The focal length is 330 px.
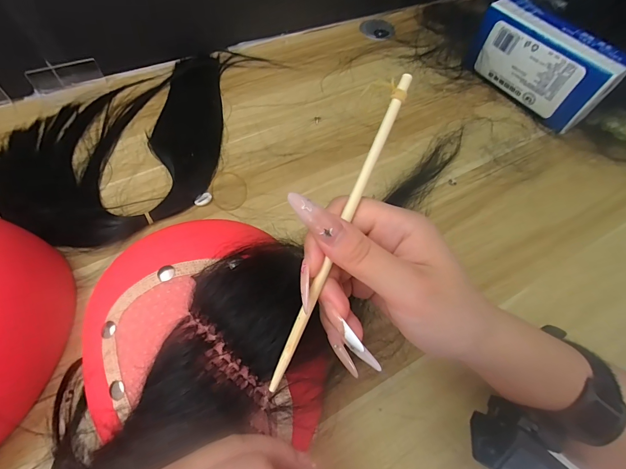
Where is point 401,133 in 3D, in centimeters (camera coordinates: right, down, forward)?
(11.6, -13.3, 43.2)

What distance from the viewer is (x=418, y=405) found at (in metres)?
0.268

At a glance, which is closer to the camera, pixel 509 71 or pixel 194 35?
pixel 509 71

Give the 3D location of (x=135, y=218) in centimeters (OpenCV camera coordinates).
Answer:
(-18.6, -1.7, 33.6)

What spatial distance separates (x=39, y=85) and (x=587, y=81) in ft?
2.216

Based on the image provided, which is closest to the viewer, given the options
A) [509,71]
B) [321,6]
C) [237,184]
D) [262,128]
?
[237,184]

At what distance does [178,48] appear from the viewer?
0.735 meters

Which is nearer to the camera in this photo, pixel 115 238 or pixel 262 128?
pixel 115 238

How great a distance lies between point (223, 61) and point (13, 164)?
0.297 m

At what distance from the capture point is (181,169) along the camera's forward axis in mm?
363

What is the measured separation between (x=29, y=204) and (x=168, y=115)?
0.587 feet

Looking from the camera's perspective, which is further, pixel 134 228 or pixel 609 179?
pixel 609 179

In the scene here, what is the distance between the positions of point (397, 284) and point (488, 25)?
1.568ft

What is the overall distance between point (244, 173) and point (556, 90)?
40.7 cm

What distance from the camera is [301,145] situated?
0.397 metres

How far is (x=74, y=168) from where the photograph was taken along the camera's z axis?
14.26 inches

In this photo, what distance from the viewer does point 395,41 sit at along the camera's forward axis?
536mm

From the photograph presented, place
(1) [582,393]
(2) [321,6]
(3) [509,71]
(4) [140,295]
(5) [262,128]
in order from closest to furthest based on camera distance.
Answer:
1. (4) [140,295]
2. (1) [582,393]
3. (5) [262,128]
4. (3) [509,71]
5. (2) [321,6]

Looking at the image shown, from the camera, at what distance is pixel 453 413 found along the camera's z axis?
0.265 meters

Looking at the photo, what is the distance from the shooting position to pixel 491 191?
0.383 metres

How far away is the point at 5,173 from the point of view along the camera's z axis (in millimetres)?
348

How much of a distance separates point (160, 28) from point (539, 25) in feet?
2.335

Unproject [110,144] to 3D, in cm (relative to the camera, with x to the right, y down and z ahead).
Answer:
(-24.3, -10.8, 38.3)
